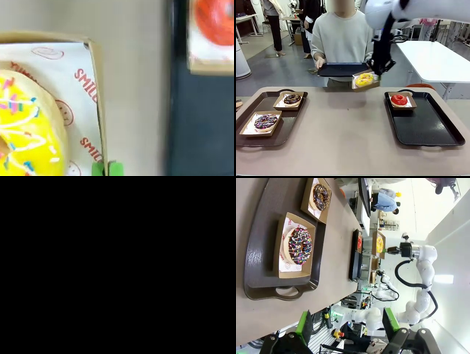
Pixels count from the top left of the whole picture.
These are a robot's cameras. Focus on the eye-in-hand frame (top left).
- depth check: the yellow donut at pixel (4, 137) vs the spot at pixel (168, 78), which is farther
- The spot at pixel (168, 78).
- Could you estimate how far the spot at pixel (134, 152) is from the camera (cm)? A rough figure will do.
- Approx. 40 cm.
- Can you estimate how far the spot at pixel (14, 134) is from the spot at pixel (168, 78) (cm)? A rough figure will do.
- Approx. 25 cm.
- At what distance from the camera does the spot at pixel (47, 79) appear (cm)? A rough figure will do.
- Approx. 14 cm.
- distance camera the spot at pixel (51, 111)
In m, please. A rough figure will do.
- Approx. 0.13 m.
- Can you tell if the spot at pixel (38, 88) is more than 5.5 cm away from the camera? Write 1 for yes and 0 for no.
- 1
